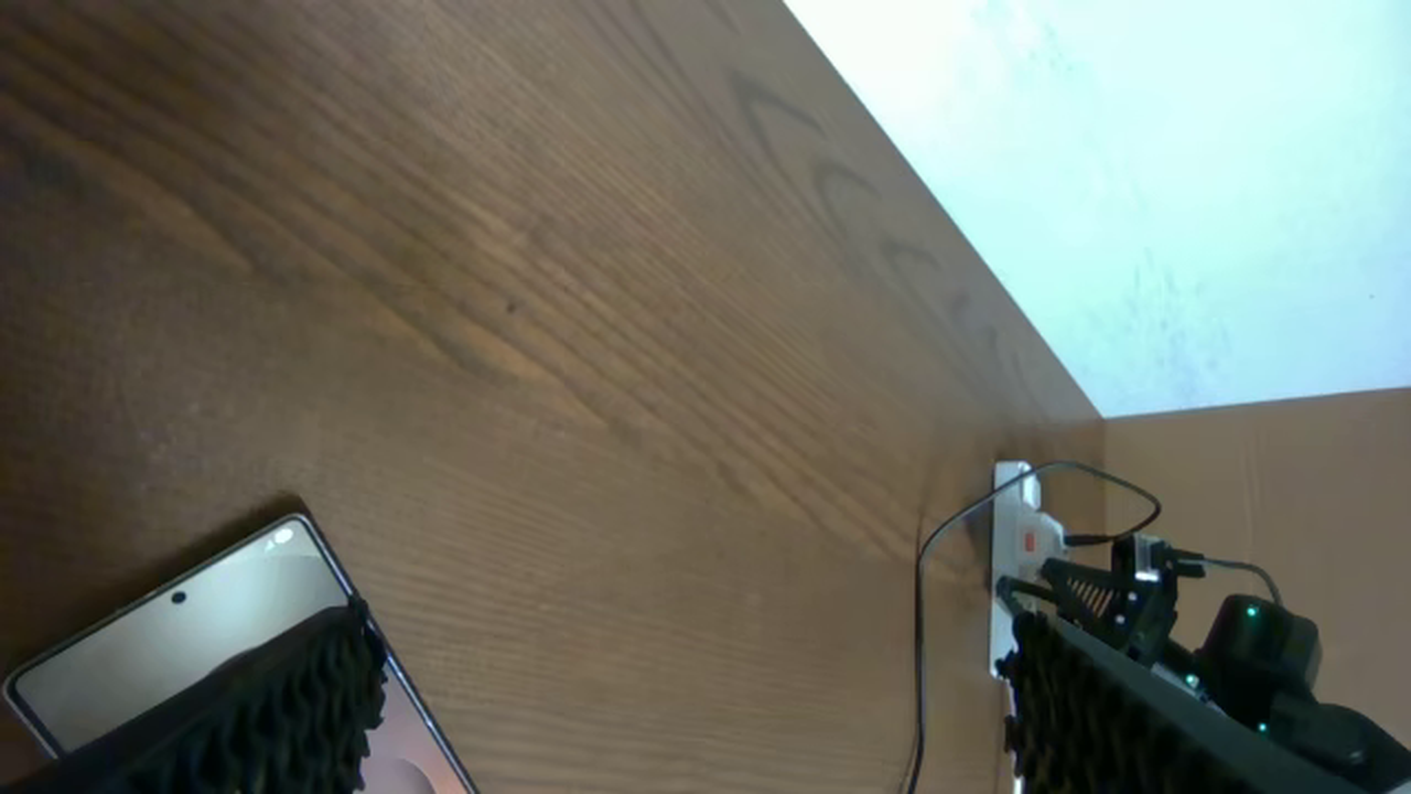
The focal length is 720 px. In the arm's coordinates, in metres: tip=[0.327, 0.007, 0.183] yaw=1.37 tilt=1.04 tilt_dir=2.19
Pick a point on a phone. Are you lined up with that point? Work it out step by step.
Phone: pixel (248, 596)
Where the gripper would land, going straight down: (230, 597)
Offset right in the image ≈ 0.004 m
Offset up in the image ≈ 0.000 m
Image right, in the arm's axes = (cos(yaw), sin(yaw)) = (cos(1.37), sin(1.37)) = (0.199, 0.980)
Image up, in the arm's axes = (-sin(yaw), cos(yaw)) = (-0.980, 0.199)
Move = offset right · image right + offset up · image up = 0.004 · (0.199, 0.980) + 0.000 · (-0.980, 0.199) = (0.001, 0.004) m
New position = tip + move = (0.327, 0.007) + (0.001, 0.004) = (0.328, 0.011) m
Distance to move = √(0.001² + 0.004²) = 0.004 m
Lined up (within 0.02 m)? 0.004 < 0.02, so yes
